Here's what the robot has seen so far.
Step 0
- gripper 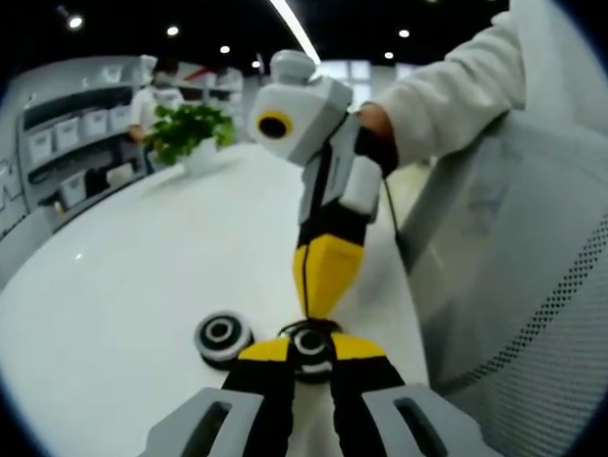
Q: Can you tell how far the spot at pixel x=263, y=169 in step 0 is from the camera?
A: That's 661 millimeters.
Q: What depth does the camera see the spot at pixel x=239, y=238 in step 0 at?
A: 279 millimeters from the camera.
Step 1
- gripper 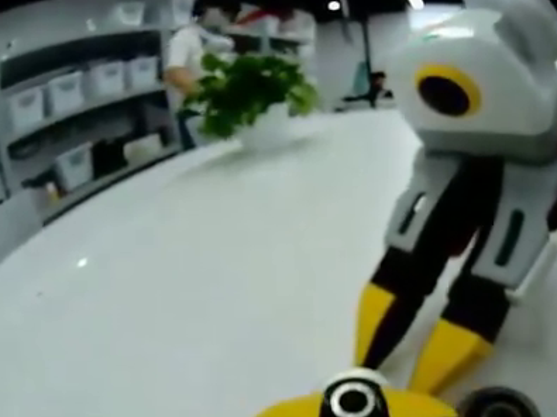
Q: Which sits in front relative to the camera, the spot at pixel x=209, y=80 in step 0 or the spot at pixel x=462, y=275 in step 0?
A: It looks like the spot at pixel x=462, y=275 in step 0 is nearer.
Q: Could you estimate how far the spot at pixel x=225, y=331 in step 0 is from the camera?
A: Looks like 127 millimeters.
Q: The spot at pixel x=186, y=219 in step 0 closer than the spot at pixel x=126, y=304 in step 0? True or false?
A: False
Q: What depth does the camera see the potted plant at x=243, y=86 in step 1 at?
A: Looks like 696 millimeters.
